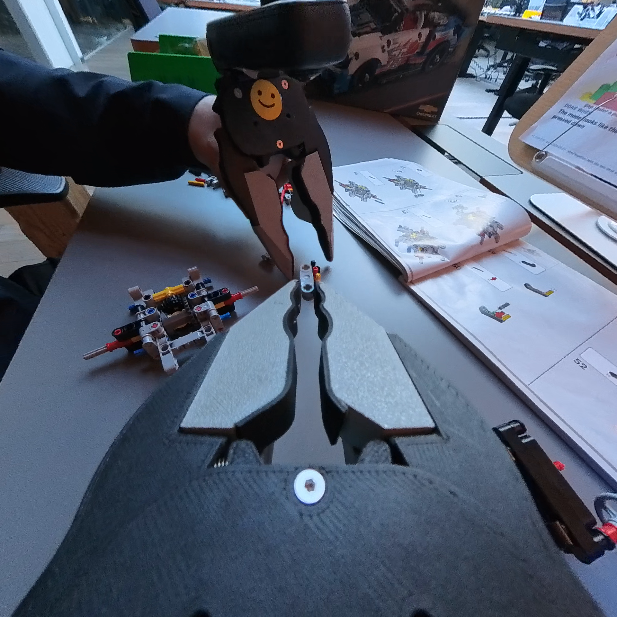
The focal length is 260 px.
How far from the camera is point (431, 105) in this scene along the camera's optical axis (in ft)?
1.984

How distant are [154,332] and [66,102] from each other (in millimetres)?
252

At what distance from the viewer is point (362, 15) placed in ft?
1.780

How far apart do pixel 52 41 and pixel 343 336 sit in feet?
17.288

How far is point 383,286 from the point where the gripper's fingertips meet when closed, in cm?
13.8

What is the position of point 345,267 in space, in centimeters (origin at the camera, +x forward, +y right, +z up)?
(28.2, 4.0, 4.5)

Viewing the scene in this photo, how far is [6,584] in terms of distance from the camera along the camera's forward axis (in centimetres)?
12.4

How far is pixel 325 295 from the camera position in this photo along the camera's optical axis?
11.9 cm

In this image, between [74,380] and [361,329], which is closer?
[361,329]

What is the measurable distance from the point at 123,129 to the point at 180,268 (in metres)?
0.143

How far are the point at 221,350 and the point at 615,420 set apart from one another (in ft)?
0.923

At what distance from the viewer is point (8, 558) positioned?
12.9cm

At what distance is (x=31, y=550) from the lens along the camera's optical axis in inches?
5.17

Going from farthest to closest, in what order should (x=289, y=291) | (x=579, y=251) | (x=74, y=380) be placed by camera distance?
(x=579, y=251) > (x=74, y=380) > (x=289, y=291)

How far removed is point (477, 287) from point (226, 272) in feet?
0.851

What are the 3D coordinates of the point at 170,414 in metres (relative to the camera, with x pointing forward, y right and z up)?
(0.067, -0.036, -0.027)

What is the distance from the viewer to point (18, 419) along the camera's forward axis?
0.169 metres

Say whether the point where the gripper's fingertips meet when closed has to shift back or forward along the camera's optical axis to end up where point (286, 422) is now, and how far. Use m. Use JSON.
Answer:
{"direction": "back", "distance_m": 0.079}

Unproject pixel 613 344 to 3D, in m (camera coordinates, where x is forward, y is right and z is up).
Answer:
(0.232, 0.273, -0.032)

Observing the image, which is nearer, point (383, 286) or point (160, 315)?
point (160, 315)

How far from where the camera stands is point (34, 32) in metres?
2.788

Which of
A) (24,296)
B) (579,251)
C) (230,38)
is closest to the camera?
(230,38)

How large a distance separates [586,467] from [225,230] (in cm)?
37.5

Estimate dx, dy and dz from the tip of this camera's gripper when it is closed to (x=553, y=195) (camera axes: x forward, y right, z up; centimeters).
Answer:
(26.1, 39.2, 16.6)

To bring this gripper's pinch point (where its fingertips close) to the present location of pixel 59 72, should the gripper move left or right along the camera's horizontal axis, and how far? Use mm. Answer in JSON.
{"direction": "left", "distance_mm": 239}

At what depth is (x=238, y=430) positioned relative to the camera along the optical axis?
2.51 inches

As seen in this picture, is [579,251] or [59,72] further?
[579,251]
